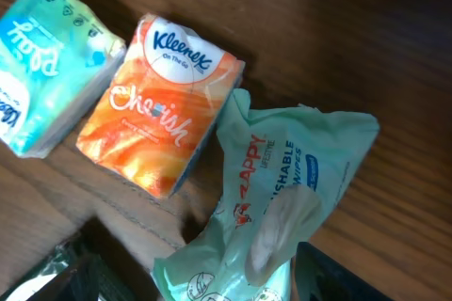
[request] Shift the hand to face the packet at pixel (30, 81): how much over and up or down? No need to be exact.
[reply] Left 73 mm / up 48 mm
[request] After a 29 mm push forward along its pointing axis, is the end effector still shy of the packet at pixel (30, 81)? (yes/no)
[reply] Yes
